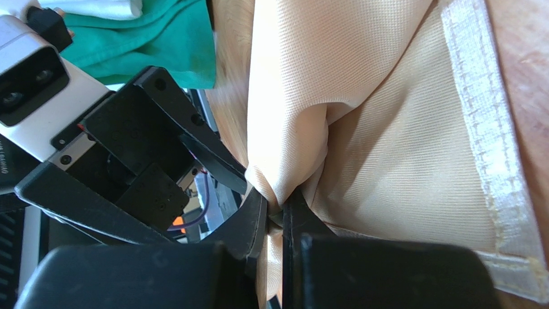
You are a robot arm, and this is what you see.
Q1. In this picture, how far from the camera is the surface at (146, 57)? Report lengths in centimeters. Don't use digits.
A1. Twenty-eight centimetres.

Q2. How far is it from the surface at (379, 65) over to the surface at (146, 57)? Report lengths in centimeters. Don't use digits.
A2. Twenty-seven centimetres.

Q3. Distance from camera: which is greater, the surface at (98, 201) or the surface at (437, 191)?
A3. The surface at (98, 201).

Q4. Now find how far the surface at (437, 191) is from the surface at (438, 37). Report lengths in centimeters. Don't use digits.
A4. Four centimetres.

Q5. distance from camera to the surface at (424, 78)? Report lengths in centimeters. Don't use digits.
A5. Seven centimetres.

